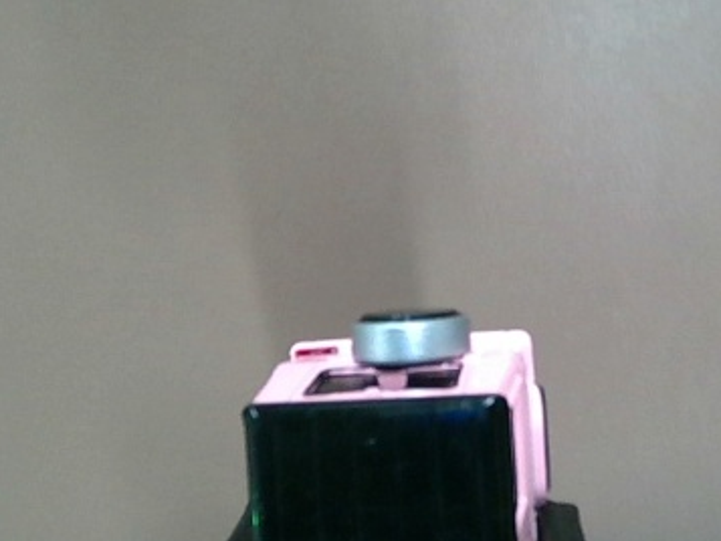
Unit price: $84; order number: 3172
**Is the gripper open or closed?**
Can't tell from this view.

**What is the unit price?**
The unit price is $84.

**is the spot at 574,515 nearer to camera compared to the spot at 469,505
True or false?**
false

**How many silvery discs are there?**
Just one.

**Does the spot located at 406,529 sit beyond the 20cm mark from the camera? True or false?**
false

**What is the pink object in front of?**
The pink object is in front of a plain grey surface.

